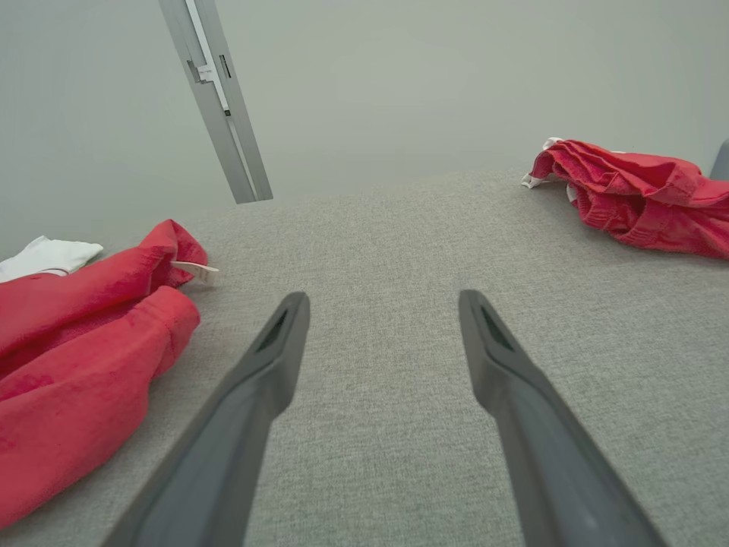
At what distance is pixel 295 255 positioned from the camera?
0.311m

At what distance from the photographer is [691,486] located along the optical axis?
0.474 feet

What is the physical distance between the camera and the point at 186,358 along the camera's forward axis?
233mm

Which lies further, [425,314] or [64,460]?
[425,314]

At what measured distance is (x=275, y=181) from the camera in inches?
28.81

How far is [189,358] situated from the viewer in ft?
0.762

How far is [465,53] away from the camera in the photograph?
0.615 metres

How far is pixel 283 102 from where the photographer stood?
64.8 cm

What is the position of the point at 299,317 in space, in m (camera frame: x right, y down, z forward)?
(-0.017, 0.012, 0.099)

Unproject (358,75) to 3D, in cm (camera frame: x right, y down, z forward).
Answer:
(-1.0, -33.4, 62.8)

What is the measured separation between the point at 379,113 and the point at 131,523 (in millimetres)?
695

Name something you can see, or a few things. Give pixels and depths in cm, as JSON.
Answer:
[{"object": "garment", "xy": [13, 364], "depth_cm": 21.6}]

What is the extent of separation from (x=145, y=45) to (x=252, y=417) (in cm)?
72.7

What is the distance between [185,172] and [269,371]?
739 mm

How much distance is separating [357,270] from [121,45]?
1.996 ft

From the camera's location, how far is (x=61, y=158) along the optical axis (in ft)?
2.244

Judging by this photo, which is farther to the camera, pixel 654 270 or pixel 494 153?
pixel 494 153

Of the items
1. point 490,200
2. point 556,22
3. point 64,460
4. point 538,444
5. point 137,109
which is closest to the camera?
point 538,444
